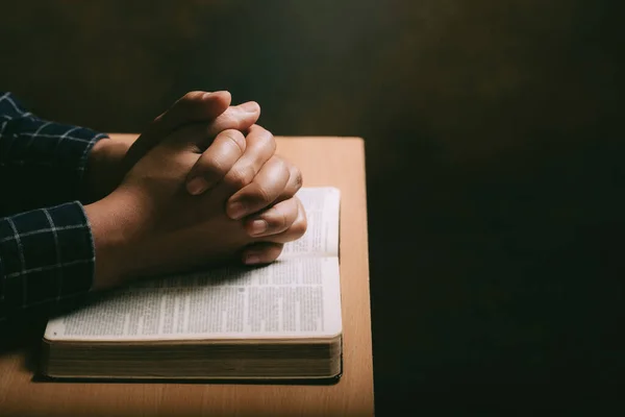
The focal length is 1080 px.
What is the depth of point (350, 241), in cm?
85.9
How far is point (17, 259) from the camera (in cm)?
73.3
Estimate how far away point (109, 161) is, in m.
0.887
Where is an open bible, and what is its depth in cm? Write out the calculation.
Position in the image: (218, 317)
Opposite edges: (43, 363), (339, 286)
Apparent size = sqrt((339 - 43)^2 + (363 - 286)^2) = 306 px
Physical size ≈ 20.5 cm
Distance from the camera = focal length * physical size / apparent size = 1080 * 20.5 / 306 = 72.4 cm
